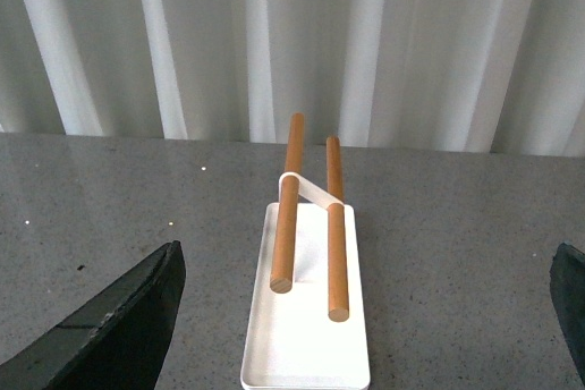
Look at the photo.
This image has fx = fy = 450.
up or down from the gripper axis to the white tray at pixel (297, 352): down
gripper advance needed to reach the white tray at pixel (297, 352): 18.1 cm
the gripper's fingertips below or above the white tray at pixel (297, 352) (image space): above
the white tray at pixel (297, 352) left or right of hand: left
